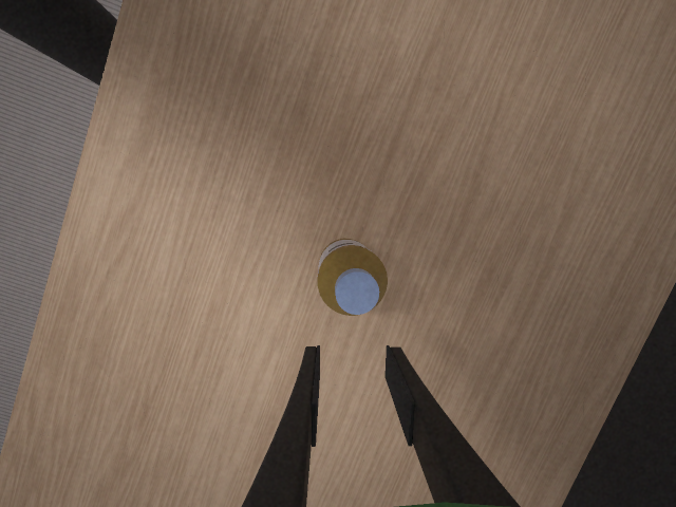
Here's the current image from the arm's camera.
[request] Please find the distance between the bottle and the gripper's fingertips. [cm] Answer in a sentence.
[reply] I'd put it at 8.8 cm.
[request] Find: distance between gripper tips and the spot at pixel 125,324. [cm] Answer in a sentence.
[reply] The fingertips are 30.6 cm from the spot at pixel 125,324.
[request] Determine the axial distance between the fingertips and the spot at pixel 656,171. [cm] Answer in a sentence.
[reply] It's 21.0 cm.
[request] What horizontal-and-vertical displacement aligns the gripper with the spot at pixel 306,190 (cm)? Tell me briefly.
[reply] 3.2 cm to the left and 8.0 cm up, roughly.
